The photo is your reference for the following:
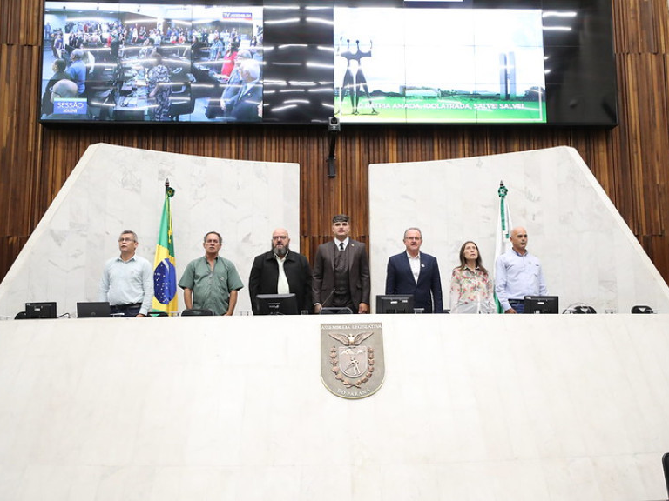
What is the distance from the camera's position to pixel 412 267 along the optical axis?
18.7 ft

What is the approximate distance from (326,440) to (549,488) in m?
1.35

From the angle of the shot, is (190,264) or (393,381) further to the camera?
(190,264)

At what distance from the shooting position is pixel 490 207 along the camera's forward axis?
8.44 meters

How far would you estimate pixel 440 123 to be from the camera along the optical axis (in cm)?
916

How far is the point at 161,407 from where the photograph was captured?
4242 mm

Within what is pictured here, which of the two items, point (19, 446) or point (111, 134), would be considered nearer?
point (19, 446)

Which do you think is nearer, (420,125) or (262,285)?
(262,285)

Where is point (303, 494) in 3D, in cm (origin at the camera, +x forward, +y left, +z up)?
(393, 18, -139)

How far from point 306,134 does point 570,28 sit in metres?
3.88

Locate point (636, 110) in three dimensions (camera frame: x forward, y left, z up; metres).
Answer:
(9.52, -4.21, 1.95)

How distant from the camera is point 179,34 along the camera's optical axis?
913 cm

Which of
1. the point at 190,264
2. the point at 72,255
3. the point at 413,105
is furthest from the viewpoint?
the point at 413,105

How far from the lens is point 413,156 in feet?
30.8

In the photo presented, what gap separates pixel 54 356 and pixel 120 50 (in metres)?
5.72

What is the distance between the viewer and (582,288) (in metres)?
7.92

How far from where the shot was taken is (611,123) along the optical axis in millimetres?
9210

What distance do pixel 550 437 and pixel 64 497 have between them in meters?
2.89

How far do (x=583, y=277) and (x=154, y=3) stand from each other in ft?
21.3

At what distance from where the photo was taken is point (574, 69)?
9219mm

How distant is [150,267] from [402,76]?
4860mm

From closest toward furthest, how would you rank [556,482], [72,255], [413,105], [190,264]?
[556,482], [190,264], [72,255], [413,105]

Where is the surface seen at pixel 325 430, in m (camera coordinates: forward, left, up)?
(4.17, 0.05, -1.09)
